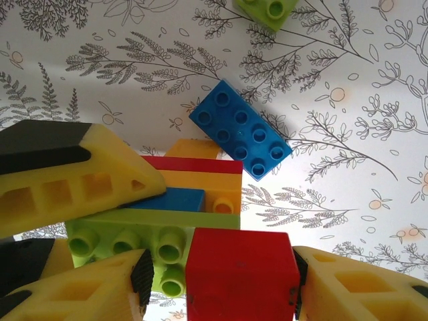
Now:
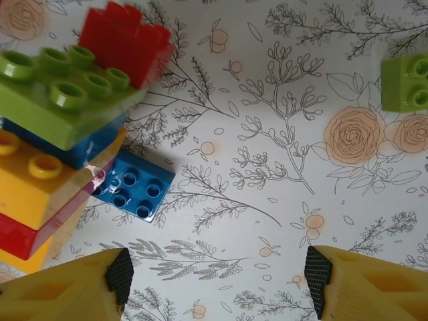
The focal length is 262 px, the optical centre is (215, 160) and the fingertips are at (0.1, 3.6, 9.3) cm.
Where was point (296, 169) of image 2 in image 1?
[426, 121]
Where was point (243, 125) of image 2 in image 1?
[380, 71]
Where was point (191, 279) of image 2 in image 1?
[295, 226]
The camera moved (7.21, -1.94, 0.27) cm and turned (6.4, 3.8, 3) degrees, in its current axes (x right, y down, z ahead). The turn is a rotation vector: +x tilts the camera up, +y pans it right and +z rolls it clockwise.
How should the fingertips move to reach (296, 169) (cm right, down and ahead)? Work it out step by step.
Match in image 1: (426, 121)
Lens distortion: small
Corrected for the turn = (426, 121) rotated by (-6.4, -3.8, -3) degrees = (395, 142)
Shift in x = 395 − 296 = 99 px
Pixels from centre = 395 − 215 = 180 px
Depth = (focal length × move right − pixels from centre × move ahead) / shift = (262 × 7.21 − 180 × 0.27) / 99 = (1889.02 − 48.6) / 99 = 1840.42 / 99 = 18.6 cm
Right of the camera = (x − centre x) × depth / focal length = (296 − 215) × 18.6 / 262 = 5.8 cm
Down from the camera = (y − centre y) × depth / focal length = (169 − 160) × 18.6 / 262 = 0.6 cm
From the fingertips = (right, down, depth) − fingertips = (5.8, 0.6, 18.6) − (0.1, 3.6, 9.3) = (5.7, -3.0, 9.3) cm
Between the fingers? no
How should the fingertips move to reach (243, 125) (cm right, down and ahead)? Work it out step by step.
Match in image 1: (380, 71)
Lens distortion: small
Corrected for the turn = (380, 71) rotated by (-6.4, -3.8, -3) degrees = (348, 98)
Shift in x = 348 − 243 = 105 px
Pixels from centre = 348 − 215 = 133 px
Depth = (focal length × move right − pixels from centre × move ahead) / shift = (262 × 7.21 − 133 × 0.27) / 105 = (1889.02 − 35.91) / 105 = 1853.11 / 105 = 17.6 cm
Right of the camera = (x − centre x) × depth / focal length = (243 − 215) × 17.6 / 262 = 1.9 cm
Down from the camera = (y − centre y) × depth / focal length = (125 − 160) × 17.6 / 262 = -2.4 cm
From the fingertips = (right, down, depth) − fingertips = (1.9, -2.4, 17.6) − (0.1, 3.6, 9.3) = (1.8, -6.0, 8.3) cm
Between the fingers? no
